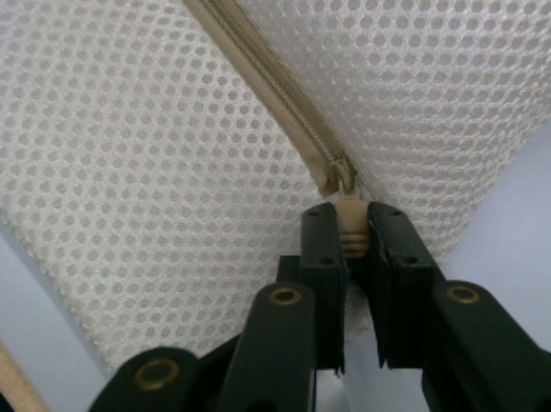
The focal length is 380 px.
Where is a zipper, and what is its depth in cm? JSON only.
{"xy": [268, 82], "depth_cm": 11.2}
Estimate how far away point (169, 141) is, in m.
0.123
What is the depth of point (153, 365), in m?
0.055
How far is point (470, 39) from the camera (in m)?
0.110
